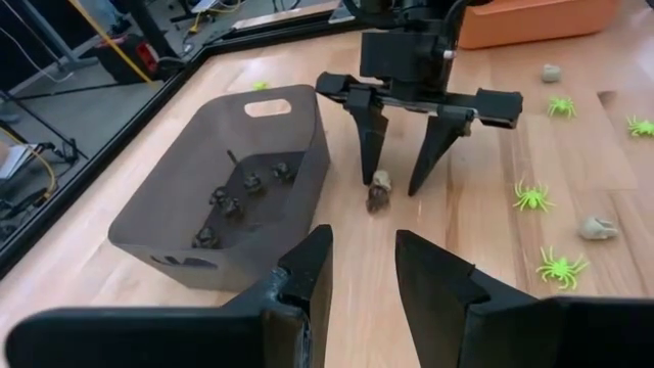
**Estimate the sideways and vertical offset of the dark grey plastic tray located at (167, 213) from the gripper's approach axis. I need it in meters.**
0.163m to the left / 0.073m down

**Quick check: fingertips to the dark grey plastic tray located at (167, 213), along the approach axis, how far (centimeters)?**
about 18.6cm

